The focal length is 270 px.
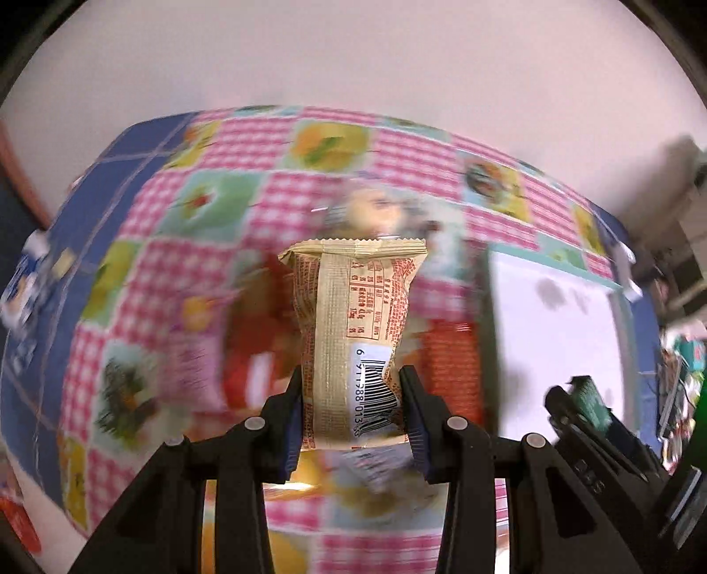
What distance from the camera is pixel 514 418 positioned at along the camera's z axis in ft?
0.695

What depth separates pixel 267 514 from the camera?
0.536 feet

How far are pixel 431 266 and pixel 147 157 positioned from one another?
475 mm

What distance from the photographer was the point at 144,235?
251 mm

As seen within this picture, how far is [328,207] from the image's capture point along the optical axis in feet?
0.941

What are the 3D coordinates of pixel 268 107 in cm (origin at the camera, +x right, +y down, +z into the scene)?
(-13.8, -32.8, 35.1)

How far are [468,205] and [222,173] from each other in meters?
0.324

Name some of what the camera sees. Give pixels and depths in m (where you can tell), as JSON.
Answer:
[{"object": "orange-red packet", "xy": [451, 367], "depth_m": 0.221}, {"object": "tray", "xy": [557, 336], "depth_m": 0.251}, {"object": "tan snack packet", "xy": [354, 327], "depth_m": 0.102}, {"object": "green packet", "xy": [590, 400]}]

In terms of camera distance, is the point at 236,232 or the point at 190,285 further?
the point at 236,232

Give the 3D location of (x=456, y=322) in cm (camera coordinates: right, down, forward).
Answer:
(10.0, 1.8, 24.7)

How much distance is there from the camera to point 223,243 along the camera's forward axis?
25.8cm

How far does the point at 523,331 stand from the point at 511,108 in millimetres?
359

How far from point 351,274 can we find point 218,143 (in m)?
0.375

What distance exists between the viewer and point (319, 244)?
0.108 meters

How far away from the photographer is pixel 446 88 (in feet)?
0.987

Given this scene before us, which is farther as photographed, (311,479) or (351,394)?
(311,479)

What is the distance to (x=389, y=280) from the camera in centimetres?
10.7

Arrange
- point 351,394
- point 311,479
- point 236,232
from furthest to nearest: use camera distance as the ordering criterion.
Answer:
point 236,232, point 311,479, point 351,394
